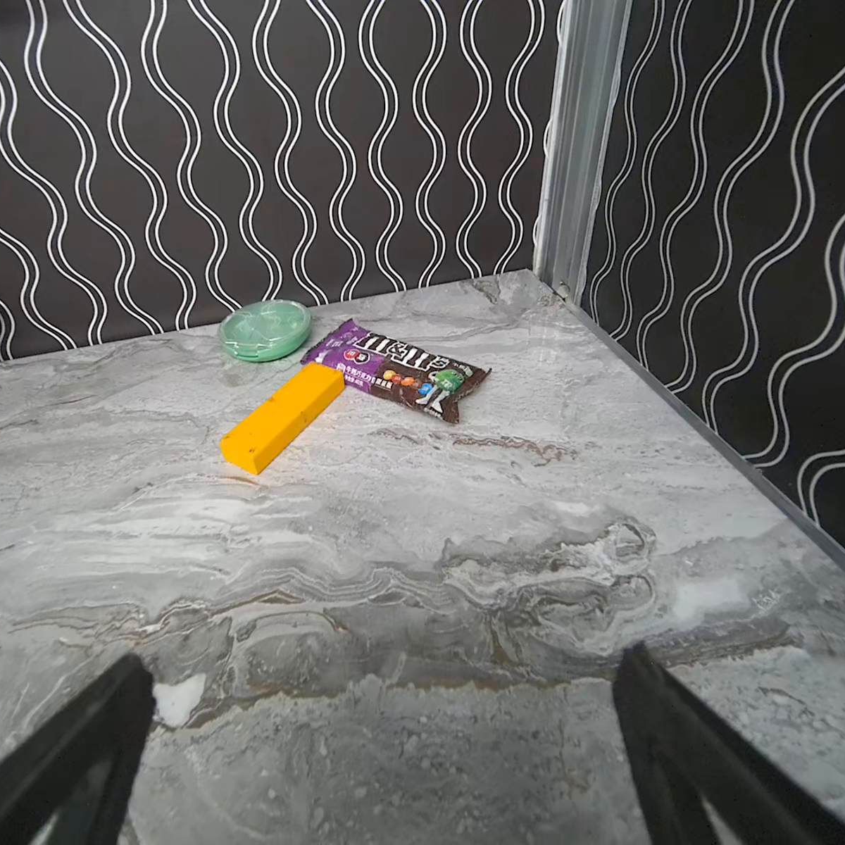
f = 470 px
Q1. Facing the camera, which way do I nudge the green lid so it gets nearer the purple candy packet near (390,367), my left or right?
A1. left

Q2. Poking the green lid so it drifts toward the purple candy packet near (390,367): right or left side, as the camera sees it?
A2. left

